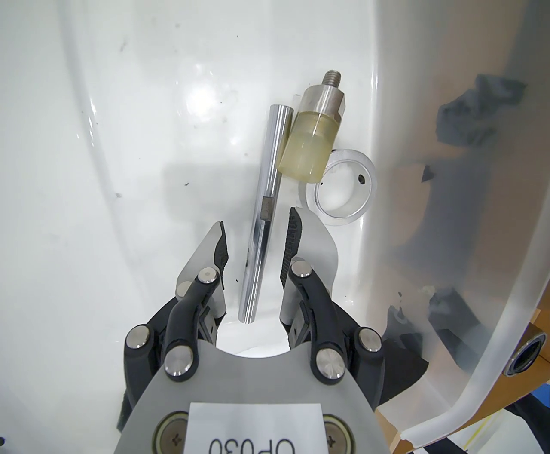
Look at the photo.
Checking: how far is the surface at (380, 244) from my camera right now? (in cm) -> Around 15.6 centimetres.
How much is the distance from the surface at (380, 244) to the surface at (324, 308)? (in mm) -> Around 109 millimetres.
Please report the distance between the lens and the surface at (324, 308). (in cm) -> Around 7.4 centimetres.
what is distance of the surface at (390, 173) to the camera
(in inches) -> Around 5.4 inches.
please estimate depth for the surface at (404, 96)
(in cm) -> Around 11.7 centimetres.
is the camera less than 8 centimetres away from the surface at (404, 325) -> No.
